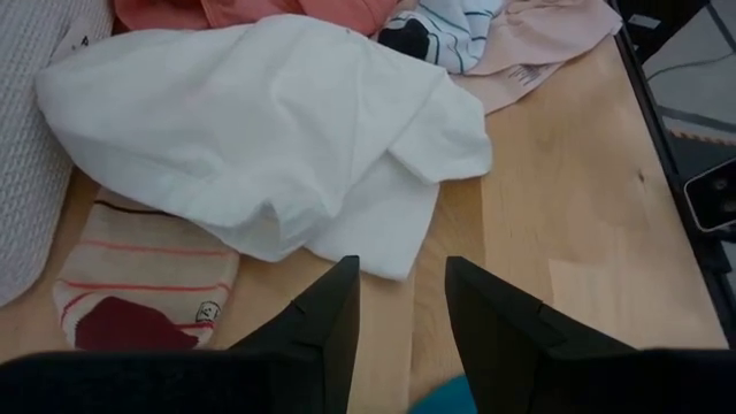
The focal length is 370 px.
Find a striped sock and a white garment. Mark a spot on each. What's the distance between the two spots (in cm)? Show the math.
Striped sock: at (144, 283), depth ≈ 17.2 cm
White garment: at (271, 128), depth ≈ 17.7 cm
Offset across the image ≈ 9.4 cm
Depth offset = 17.7 − 17.2 = 0.5 cm
Straight-line distance = √(offset across the image² + depth offset²) = √(9.4² + 0.5²) = 9.4 cm
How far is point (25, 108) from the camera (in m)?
0.16
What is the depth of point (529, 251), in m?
0.23
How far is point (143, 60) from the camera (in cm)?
17.9
